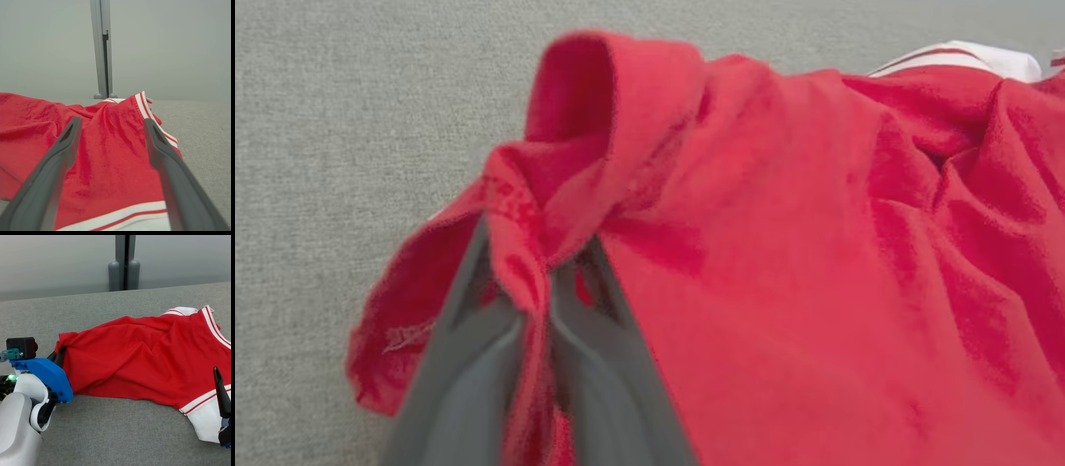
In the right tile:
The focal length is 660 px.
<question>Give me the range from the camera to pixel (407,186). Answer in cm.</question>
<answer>21.5 centimeters</answer>
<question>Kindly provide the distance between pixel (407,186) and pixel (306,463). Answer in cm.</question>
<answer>9.3 centimeters</answer>
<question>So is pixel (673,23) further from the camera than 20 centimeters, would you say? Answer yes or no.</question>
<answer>yes</answer>
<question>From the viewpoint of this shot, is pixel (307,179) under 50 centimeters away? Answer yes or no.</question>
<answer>yes</answer>
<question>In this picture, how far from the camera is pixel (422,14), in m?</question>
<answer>0.275 meters</answer>
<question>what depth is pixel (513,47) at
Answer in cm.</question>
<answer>28.0 centimeters</answer>
